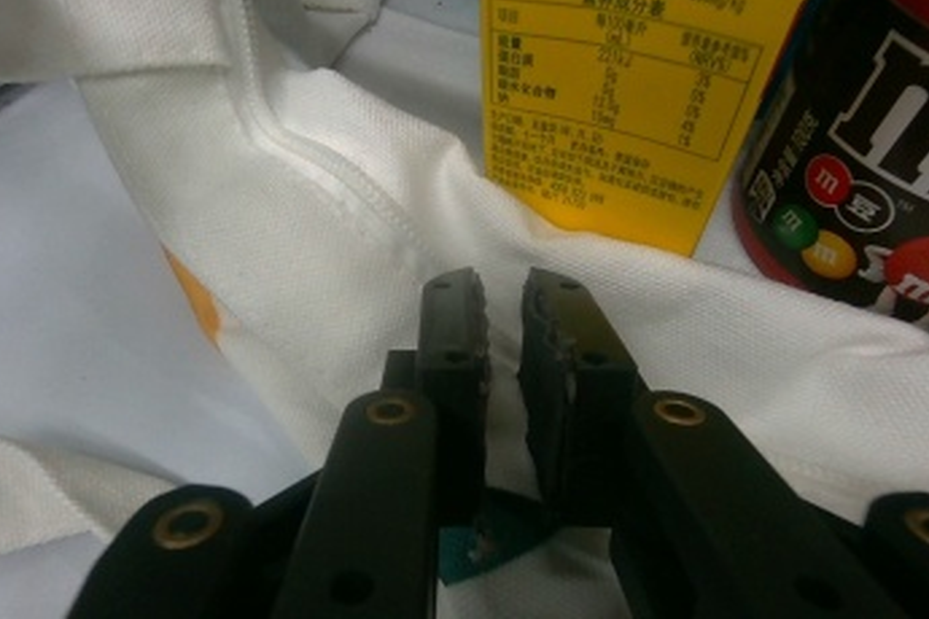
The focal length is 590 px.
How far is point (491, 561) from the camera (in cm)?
8.8
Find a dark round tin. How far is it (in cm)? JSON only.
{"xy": [895, 162], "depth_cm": 8.9}
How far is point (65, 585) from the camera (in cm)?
10.1
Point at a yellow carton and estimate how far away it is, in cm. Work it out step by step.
Pixel: (623, 95)
Endpoints: (483, 114), (752, 114)
Size in pixels = 752 - 483 = 269 px
True size ≈ 4.1 cm
Depth = focal length × true size / size in pixels = 590 × 4.1 / 269 = 9.0 cm
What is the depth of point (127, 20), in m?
0.100
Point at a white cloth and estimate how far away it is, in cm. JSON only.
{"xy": [316, 216], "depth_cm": 10.3}
